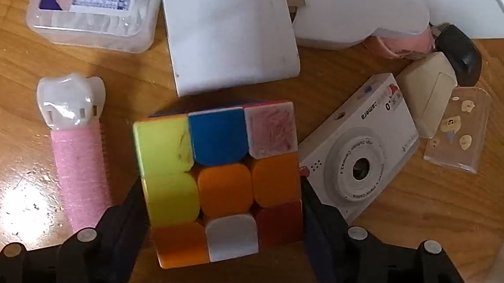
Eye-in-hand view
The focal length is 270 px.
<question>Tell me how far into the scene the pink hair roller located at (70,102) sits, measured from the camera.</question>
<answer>0.102m</answer>
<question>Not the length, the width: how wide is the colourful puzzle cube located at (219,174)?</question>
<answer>0.053m</answer>
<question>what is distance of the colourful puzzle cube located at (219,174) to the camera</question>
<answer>0.087m</answer>
